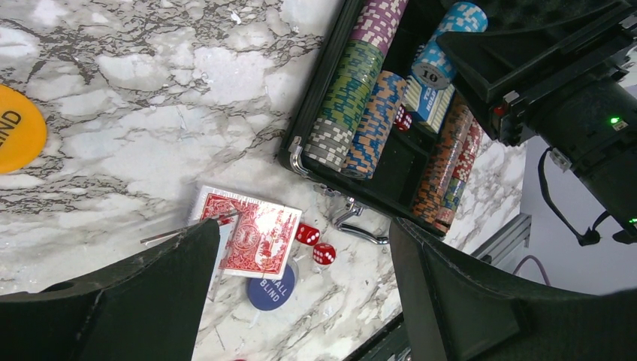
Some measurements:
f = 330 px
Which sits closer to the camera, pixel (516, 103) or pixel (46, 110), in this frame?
Of the two, pixel (516, 103) and pixel (46, 110), the one nearest the camera is pixel (46, 110).
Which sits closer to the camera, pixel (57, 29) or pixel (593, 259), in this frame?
Of the two, pixel (57, 29) and pixel (593, 259), the one nearest the camera is pixel (57, 29).
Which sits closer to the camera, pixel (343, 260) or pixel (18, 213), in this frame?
Of the two, pixel (343, 260) and pixel (18, 213), the one nearest the camera is pixel (18, 213).
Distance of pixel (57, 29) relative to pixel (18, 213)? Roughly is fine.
The 3D distance between pixel (18, 213) and pixel (57, 29) comes to 11cm.
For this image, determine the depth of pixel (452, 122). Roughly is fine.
In camera coordinates, pixel (452, 122) has a depth of 40cm.
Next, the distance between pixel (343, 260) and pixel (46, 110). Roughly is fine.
The vector from pixel (343, 260) to pixel (46, 110) has a length of 30cm.
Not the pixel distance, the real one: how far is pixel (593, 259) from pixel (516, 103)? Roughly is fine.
Between pixel (593, 259) and pixel (516, 103), the distance is 71cm.
